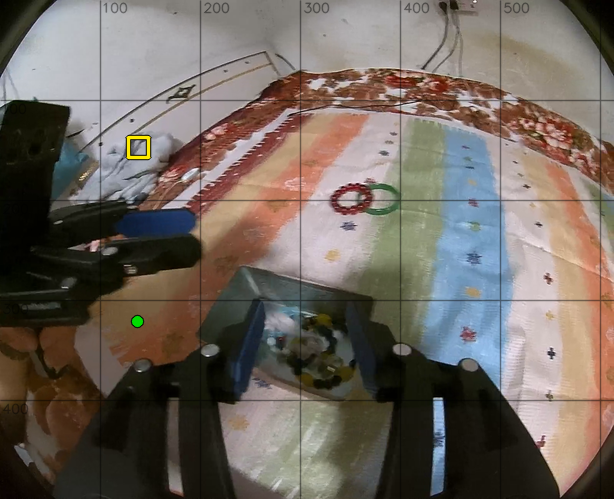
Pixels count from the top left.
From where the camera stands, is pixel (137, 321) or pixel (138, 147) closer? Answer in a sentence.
From the camera's viewpoint, the closer of pixel (137, 321) and pixel (138, 147) is pixel (137, 321).

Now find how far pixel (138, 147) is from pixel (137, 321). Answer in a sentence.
Between pixel (137, 321) and pixel (138, 147), the distance is 54.7 cm.

